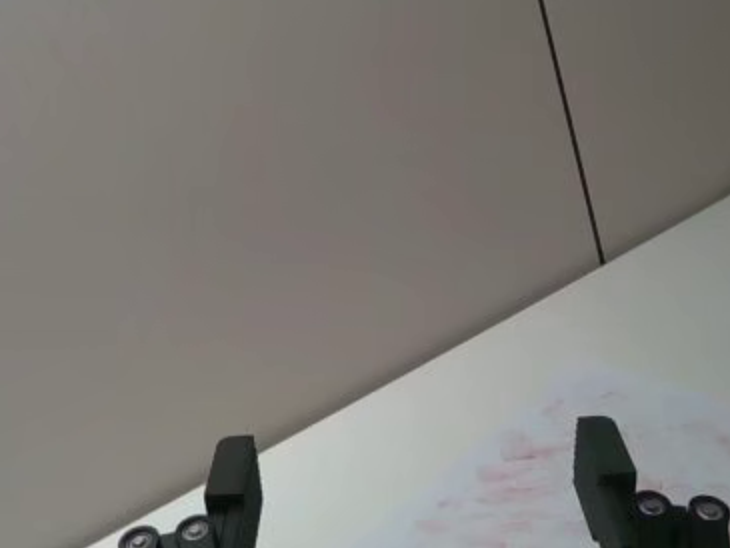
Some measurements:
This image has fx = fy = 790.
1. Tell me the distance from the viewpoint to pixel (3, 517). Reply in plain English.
Approximately 44.8cm.
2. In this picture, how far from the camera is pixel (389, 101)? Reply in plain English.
It's 50.8cm away.
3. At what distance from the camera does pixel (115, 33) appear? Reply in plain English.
That's 41.4cm.
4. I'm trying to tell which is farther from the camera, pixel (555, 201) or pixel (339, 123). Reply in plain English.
Pixel (555, 201) lies farther out.
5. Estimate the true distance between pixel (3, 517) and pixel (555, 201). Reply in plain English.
Looks like 41.2cm.
